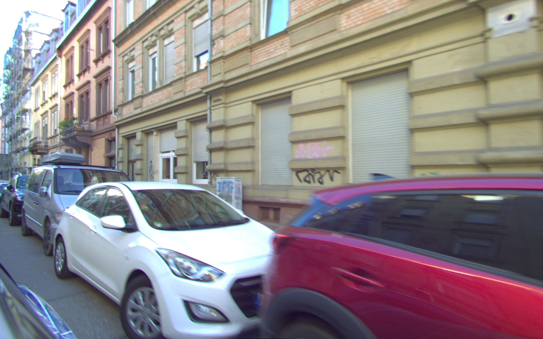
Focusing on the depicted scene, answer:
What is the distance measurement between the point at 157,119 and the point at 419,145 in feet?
33.6

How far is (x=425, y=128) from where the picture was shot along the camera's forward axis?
5.11 metres

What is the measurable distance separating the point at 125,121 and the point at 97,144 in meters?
4.49

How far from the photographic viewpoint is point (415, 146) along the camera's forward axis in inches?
214

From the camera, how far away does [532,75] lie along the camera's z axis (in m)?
4.10

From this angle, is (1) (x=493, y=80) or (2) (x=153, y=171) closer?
(1) (x=493, y=80)

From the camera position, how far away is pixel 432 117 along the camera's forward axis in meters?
4.99

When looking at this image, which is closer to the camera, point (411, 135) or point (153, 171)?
point (411, 135)

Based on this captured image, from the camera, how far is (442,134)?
194 inches

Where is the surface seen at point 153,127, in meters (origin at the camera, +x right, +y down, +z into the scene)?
(-4.90, -1.71, 12.17)

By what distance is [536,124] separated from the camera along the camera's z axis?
13.4 feet

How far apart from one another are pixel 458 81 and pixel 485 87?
387 millimetres

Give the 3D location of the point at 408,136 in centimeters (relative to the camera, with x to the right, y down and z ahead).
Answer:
(277, -62, 552)

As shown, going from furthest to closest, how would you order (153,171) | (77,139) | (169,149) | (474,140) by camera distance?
(77,139) > (153,171) > (169,149) > (474,140)

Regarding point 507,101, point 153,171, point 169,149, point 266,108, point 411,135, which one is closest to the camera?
point 507,101

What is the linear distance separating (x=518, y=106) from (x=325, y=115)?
10.9 feet

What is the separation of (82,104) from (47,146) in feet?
31.1

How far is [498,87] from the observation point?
436 cm

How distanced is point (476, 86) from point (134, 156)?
12925 mm

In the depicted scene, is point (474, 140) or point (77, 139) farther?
point (77, 139)

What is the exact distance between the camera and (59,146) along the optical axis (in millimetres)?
22137

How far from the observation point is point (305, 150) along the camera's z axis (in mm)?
6834

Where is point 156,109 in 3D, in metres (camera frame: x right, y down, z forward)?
(-4.54, -2.36, 11.55)
